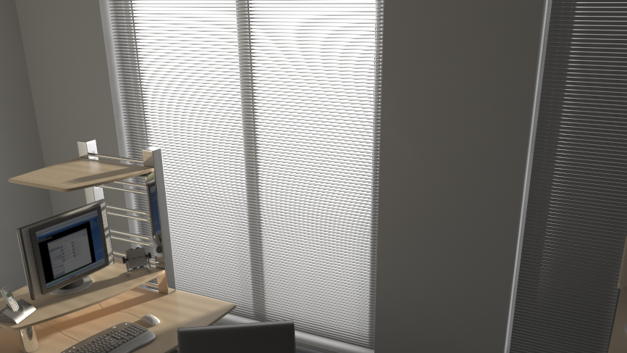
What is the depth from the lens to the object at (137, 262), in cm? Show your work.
Edges: (122, 258), (152, 258)
Physical size across the line of sight: about 16.5 cm
Size in the image = 152 - 122 = 30 px
Focal length: about 640 px
Distance from the camera = focal length * physical size / size in the image = 640 * 16.5 / 30 = 352.0 cm
